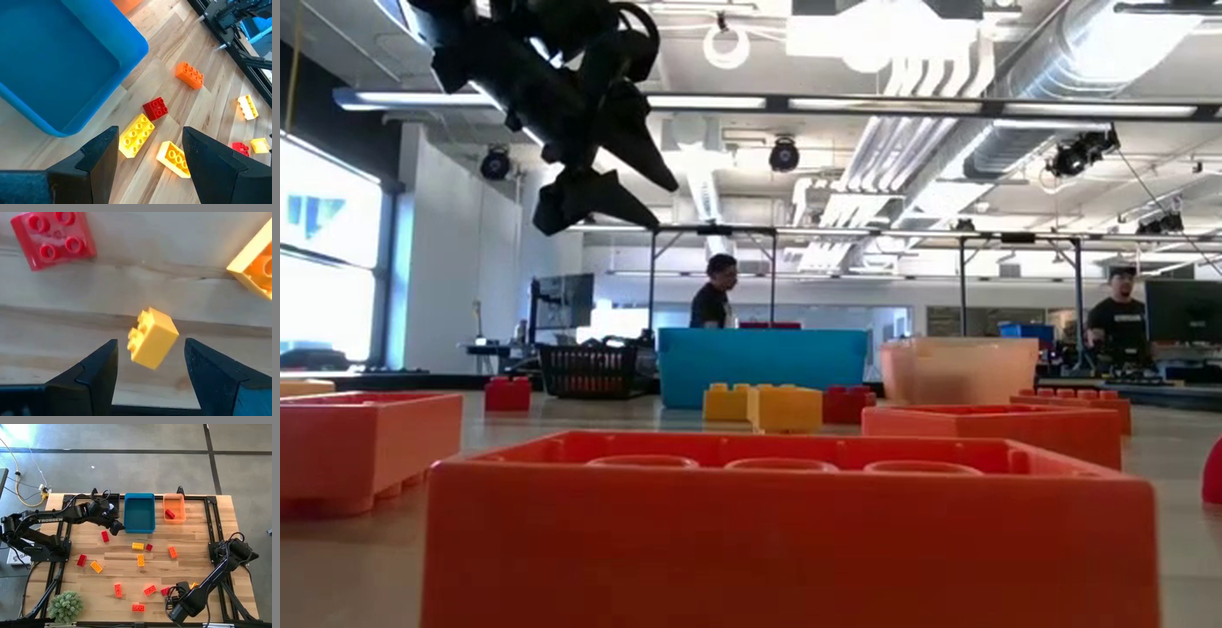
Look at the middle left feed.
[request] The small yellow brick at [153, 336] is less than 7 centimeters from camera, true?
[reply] no
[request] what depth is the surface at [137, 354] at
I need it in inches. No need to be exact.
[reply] ~5 inches
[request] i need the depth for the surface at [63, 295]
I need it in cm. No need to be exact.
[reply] ~14 centimeters
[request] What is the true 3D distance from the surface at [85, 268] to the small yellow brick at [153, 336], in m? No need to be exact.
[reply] ~0.07 meters
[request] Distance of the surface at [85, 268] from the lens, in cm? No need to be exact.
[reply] ~13 centimeters
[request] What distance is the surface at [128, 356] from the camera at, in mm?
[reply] ~162 millimeters
